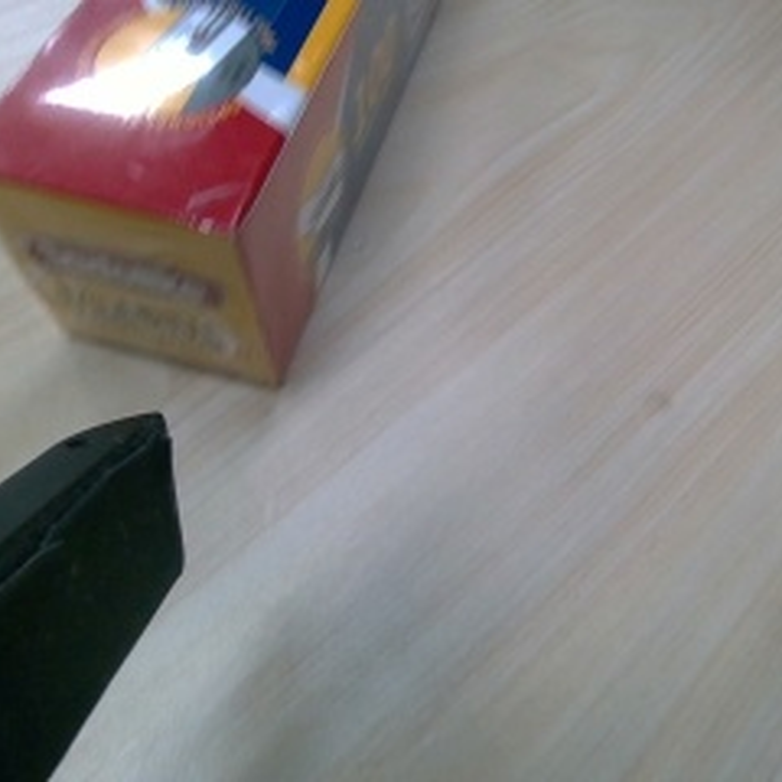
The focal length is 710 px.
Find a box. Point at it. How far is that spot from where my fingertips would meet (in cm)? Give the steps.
Where the fingertips would meet: at (510, 438), depth ≈ 11.4 cm
Box: at (164, 161), depth ≈ 12.5 cm
Ahead = object depth − fingertip depth = 12.5 − 11.4 = 1.1 cm
Right of the fingertips ≈ -6.0 cm
Down from the fingertips ≈ -4.8 cm
Total distance = √(ahead² + right² + down²) = √(1.1² + (-6.0)² + (-4.8)²) = 7.8 cm
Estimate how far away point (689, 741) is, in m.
0.14
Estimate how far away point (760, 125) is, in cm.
22.5
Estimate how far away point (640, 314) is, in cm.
18.5
